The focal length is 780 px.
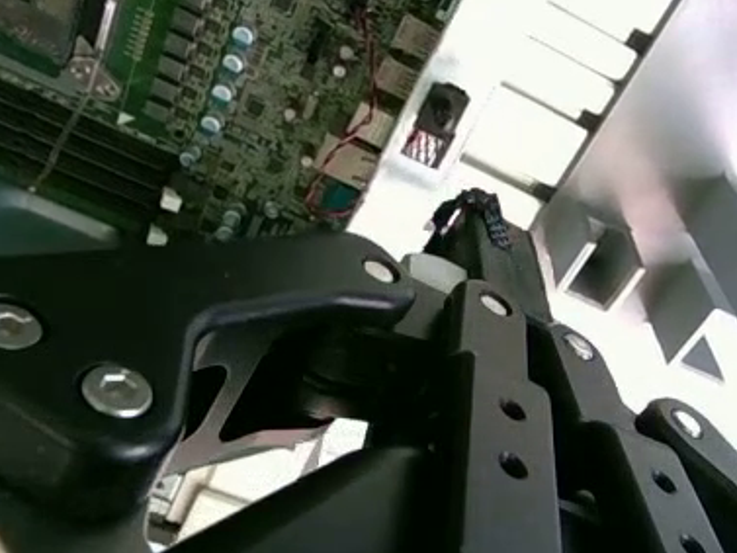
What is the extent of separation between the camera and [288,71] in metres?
0.328

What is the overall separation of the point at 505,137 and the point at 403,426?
264 millimetres

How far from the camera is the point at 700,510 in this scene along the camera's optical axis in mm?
91

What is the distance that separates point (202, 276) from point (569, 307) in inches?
12.67

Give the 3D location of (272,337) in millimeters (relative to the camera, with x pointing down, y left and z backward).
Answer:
(8, 12, -103)

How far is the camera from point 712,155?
0.344 meters

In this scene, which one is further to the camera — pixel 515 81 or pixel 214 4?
pixel 515 81

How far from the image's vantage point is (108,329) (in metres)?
0.085

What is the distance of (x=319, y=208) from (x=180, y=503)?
0.508 feet

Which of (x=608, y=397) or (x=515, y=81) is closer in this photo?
(x=608, y=397)

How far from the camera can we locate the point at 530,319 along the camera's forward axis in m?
0.132

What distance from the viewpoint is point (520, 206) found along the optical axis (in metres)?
0.372

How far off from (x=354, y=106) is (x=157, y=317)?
254 mm

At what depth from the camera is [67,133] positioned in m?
0.350

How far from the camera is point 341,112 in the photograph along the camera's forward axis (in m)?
0.332

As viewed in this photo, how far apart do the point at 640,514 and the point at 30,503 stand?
0.212 feet

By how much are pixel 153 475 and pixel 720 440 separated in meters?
0.085

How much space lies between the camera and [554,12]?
0.326m

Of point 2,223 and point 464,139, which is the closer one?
point 464,139

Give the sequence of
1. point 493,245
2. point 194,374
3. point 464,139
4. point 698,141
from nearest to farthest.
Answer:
point 194,374 < point 493,245 < point 464,139 < point 698,141

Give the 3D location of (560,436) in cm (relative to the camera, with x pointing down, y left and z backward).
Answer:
(2.3, -2.8, -10.9)

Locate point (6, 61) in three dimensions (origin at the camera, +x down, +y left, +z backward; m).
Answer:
(-0.089, 0.150, -0.335)

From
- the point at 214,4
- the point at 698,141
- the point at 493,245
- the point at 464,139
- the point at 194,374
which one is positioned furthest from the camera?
the point at 698,141
